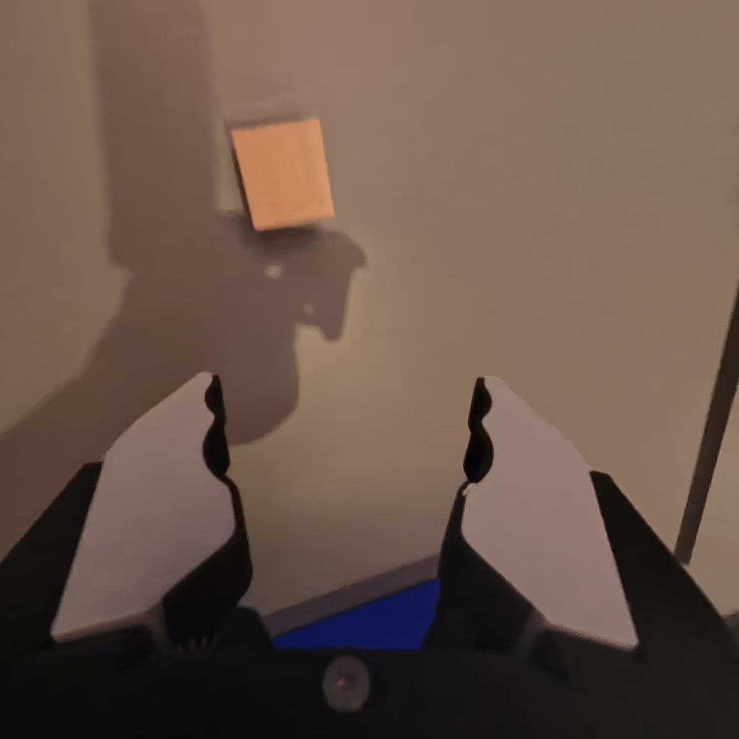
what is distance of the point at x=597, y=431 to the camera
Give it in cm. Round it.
approx. 35 cm
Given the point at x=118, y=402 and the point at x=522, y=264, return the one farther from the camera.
the point at x=522, y=264
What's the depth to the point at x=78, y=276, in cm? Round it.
approx. 21 cm
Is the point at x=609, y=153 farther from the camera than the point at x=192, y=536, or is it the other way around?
the point at x=609, y=153
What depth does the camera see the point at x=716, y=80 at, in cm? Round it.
approx. 27 cm
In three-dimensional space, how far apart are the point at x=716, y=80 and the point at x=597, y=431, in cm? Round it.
approx. 24 cm
